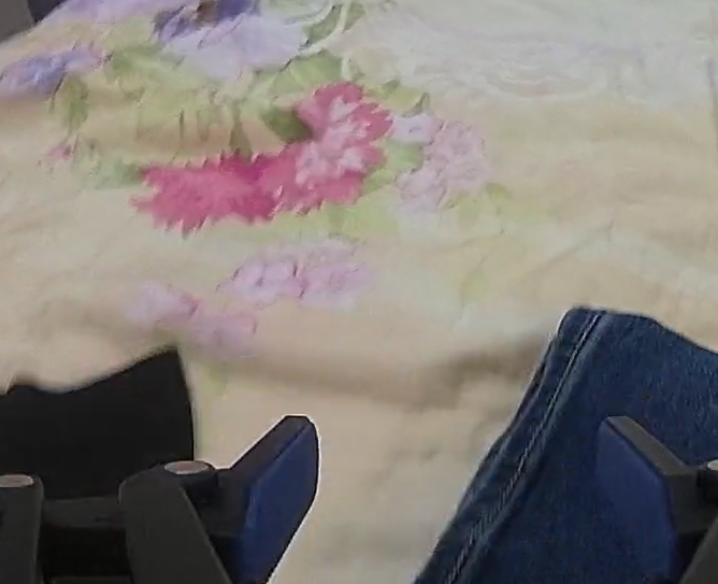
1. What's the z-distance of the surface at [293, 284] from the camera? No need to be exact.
325 millimeters
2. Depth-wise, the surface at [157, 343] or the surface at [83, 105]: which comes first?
the surface at [157, 343]
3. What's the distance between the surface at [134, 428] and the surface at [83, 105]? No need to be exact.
219 millimeters
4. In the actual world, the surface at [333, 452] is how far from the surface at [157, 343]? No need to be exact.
89 millimeters
